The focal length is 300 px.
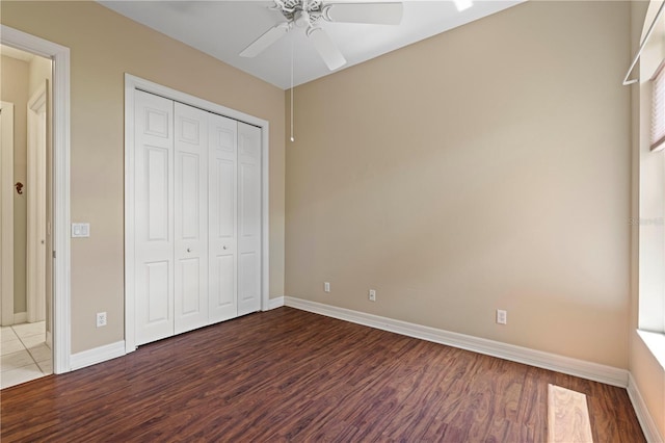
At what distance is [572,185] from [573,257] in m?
0.57

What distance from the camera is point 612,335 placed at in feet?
7.41

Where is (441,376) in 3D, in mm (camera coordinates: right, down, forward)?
(855, 1224, 2387)

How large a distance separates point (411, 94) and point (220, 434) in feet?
10.9

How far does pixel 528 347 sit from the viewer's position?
257 cm

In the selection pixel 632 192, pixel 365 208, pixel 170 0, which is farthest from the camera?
pixel 365 208

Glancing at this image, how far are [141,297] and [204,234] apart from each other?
2.86ft

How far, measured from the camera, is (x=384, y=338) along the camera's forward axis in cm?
316

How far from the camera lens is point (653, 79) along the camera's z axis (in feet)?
6.37

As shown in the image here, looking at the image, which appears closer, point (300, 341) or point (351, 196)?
point (300, 341)

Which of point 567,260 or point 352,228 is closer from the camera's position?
point 567,260

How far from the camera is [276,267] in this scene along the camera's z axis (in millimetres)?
4242

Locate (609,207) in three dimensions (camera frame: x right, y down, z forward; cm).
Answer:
(207, -10, 227)

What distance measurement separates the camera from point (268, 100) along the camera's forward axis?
4090mm

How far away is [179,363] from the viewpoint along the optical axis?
8.50 feet

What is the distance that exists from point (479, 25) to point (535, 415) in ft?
10.4

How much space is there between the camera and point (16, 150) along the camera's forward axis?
3.42m

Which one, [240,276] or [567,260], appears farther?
[240,276]

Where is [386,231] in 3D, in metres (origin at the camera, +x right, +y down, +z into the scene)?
(0.60, 0.11, 3.39)

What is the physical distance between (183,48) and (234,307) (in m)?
2.94

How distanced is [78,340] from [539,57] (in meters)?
4.44

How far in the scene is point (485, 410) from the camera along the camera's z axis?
1.97 m

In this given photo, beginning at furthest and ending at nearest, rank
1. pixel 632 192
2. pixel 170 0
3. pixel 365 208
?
pixel 365 208 > pixel 170 0 > pixel 632 192
